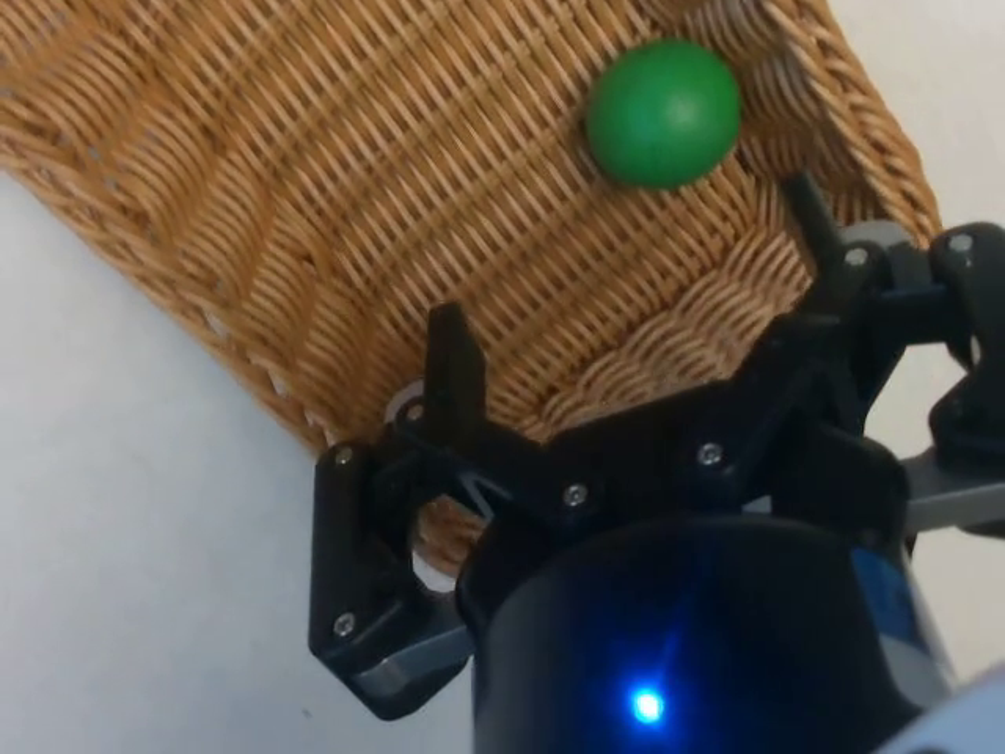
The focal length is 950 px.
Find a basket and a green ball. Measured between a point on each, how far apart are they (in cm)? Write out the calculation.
Basket: pixel (308, 172), depth ≈ 30.5 cm
Green ball: pixel (665, 106), depth ≈ 28.2 cm
Difference in the image plane ≈ 11.0 cm
Depth difference = 30.5 - 28.2 = 2.3 cm
Distance = sqrt(difference in the image plane^2 + depth difference^2) = sqrt(11.0^2 + 2.3^2) = 11.2 cm
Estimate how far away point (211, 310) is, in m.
0.27
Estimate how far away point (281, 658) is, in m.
0.40
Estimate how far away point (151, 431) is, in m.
0.35
